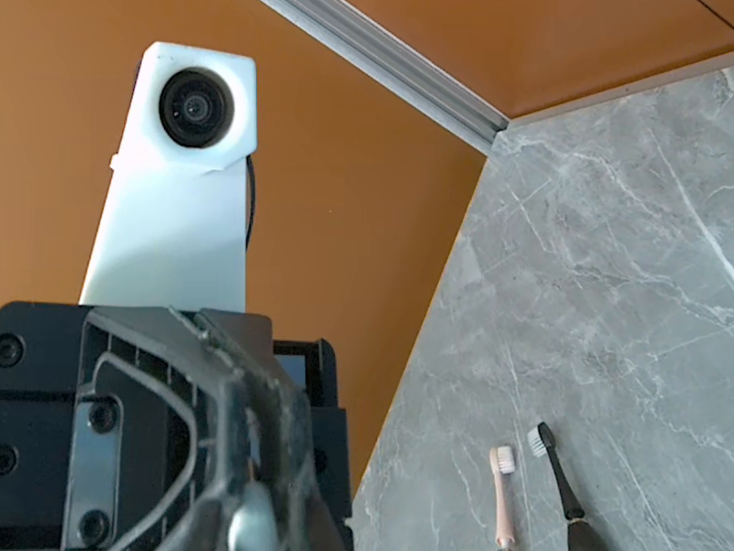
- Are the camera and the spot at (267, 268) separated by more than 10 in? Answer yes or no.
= Yes
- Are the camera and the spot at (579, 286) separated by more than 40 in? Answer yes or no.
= No
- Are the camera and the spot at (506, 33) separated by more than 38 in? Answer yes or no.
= No
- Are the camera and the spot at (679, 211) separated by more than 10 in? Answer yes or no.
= Yes
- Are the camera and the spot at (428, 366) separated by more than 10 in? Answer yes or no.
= Yes
